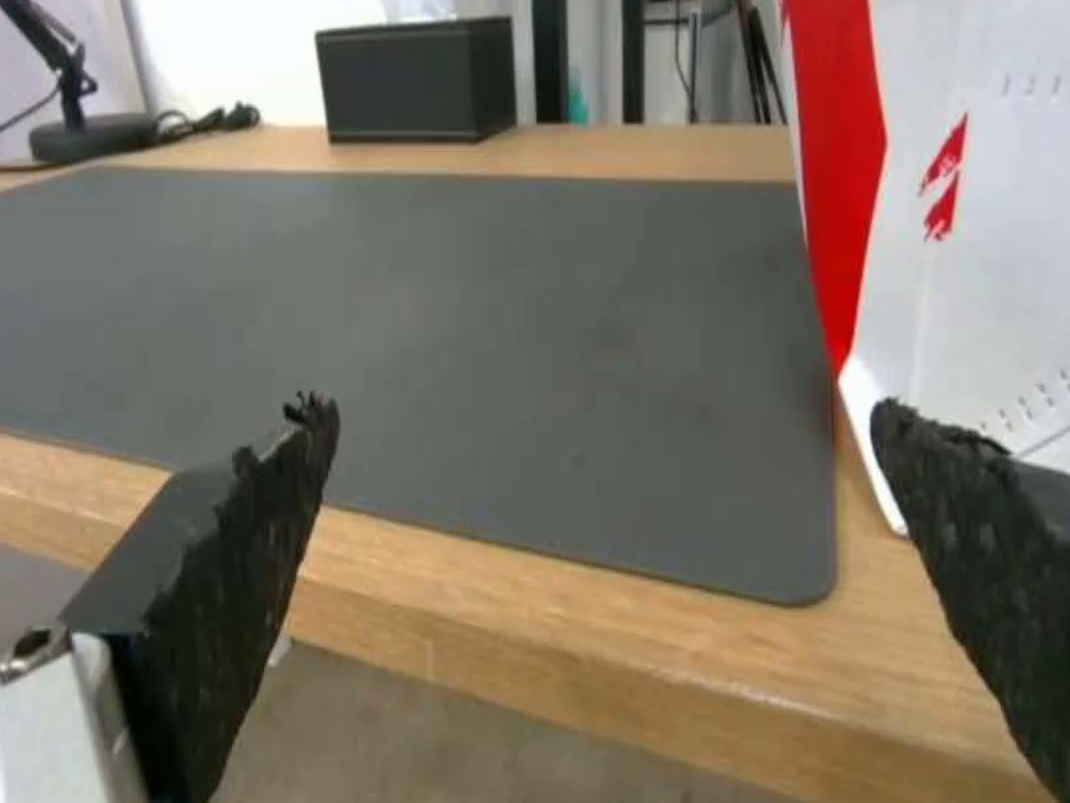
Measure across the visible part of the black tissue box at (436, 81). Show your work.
Real size ≈ 22.9 cm
Endpoints: (322, 88), (512, 77)
Apparent size = √((512 − 322)² + (88 − 77)²) = 190 px
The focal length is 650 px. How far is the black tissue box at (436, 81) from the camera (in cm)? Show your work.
Distance = focal length × real size ÷ apparent size = 650 × 22.9 ÷ 190 = 78.3 cm
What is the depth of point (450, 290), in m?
0.369
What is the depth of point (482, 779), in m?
1.153
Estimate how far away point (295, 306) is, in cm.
36.1
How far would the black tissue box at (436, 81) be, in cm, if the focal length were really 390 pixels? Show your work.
Distance = focal length × real size ÷ apparent size = 390 × 22.9 ÷ 190 = 47.0 cm
